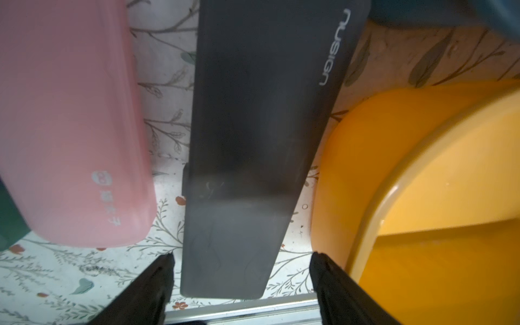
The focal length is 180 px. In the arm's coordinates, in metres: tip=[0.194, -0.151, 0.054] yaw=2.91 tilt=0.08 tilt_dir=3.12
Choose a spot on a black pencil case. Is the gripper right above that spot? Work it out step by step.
Black pencil case: at (253, 140)
Going straight down, the gripper lands at: (245, 229)
Gap right in the image: about 0.004 m
Gap up in the image: about 0.055 m
Image right, in the arm's axes = (cos(yaw), sin(yaw)) = (cos(2.91), sin(2.91)) = (-0.973, 0.230)
Image up, in the arm's axes = (-sin(yaw), cos(yaw)) = (-0.230, -0.973)
Move = gap right * image right + gap up * image up = 0.004 * (-0.973, 0.230) + 0.055 * (-0.230, -0.973) = (-0.017, -0.053) m
Target = tip + move = (0.194, -0.151) + (-0.017, -0.053) = (0.177, -0.204) m
Length of the move = sqrt((-0.017)^2 + (-0.053)^2) = 0.056 m
Lined up (within 0.02 m)? 0.056 >= 0.02, so no
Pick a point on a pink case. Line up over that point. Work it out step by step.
Pink case: at (70, 126)
Going straight down, the gripper lands at: (245, 229)
Gap right in the image: about -0.087 m
Gap up in the image: about 0.063 m
Image right, in the arm's axes = (cos(yaw), sin(yaw)) = (cos(2.91), sin(2.91)) = (-0.973, 0.230)
Image up, in the arm's axes = (-sin(yaw), cos(yaw)) = (-0.230, -0.973)
Move = gap right * image right + gap up * image up = -0.087 * (-0.973, 0.230) + 0.063 * (-0.230, -0.973) = (0.070, -0.081) m
Target = tip + move = (0.194, -0.151) + (0.070, -0.081) = (0.264, -0.232) m
Length of the move = sqrt(0.070^2 + (-0.081)^2) = 0.107 m
Lined up already (within 0.02 m)? 0.107 >= 0.02, so no
